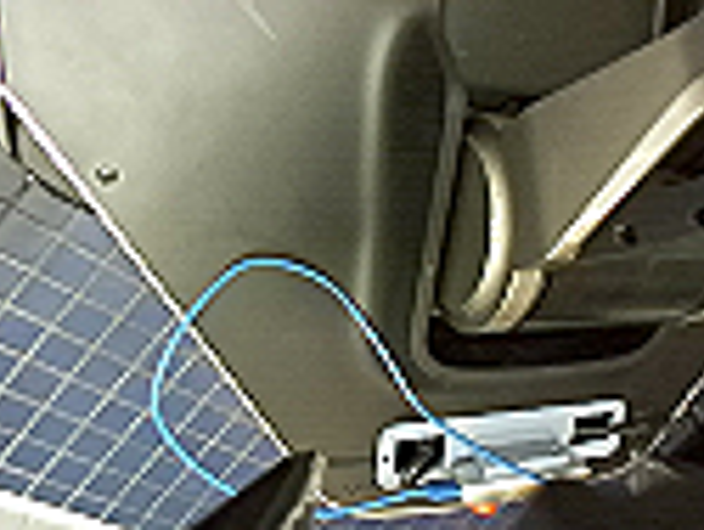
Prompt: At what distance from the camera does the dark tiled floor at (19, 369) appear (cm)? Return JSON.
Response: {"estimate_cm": 64.3}

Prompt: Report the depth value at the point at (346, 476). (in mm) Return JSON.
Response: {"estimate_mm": 372}

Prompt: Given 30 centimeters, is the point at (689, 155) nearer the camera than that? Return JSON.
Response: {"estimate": true}

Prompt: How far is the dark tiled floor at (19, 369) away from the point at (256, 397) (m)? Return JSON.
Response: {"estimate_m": 0.464}

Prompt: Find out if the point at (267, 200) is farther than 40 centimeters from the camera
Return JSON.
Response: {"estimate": false}

